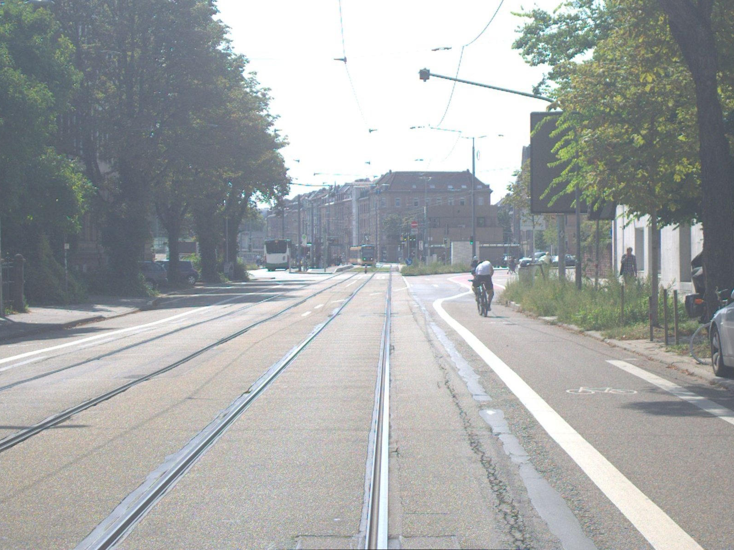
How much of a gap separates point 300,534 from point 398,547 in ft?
1.95

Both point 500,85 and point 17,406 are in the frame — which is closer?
point 17,406

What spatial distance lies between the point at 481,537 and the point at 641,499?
184 cm

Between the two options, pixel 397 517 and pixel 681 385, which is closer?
pixel 397 517

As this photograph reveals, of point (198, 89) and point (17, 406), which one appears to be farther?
point (198, 89)

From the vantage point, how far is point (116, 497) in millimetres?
10037

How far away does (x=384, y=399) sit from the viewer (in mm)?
16697

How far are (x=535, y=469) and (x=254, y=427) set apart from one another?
141 inches

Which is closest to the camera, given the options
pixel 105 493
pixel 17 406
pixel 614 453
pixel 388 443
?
pixel 105 493

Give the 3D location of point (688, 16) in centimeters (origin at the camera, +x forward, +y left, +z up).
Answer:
(2240, -460, 367)

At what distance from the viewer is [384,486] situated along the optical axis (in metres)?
10.7

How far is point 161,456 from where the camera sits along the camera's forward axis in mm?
12152

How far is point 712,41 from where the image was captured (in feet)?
70.2

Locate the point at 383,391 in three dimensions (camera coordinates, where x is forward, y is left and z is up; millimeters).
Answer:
(17696, -183, -1303)

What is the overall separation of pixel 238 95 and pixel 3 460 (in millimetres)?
57252

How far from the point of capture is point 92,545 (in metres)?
8.48

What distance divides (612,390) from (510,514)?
8695 millimetres

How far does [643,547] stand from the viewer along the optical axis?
8.29 m

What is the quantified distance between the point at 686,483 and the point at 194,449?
4.03 m

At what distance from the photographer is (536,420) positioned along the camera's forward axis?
14474 mm

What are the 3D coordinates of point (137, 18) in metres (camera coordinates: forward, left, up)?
(62.70, 9.12, 10.18)

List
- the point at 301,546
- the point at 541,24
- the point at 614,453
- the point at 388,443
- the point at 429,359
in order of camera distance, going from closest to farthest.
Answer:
the point at 301,546 → the point at 614,453 → the point at 388,443 → the point at 429,359 → the point at 541,24

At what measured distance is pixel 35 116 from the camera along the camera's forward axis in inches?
1493
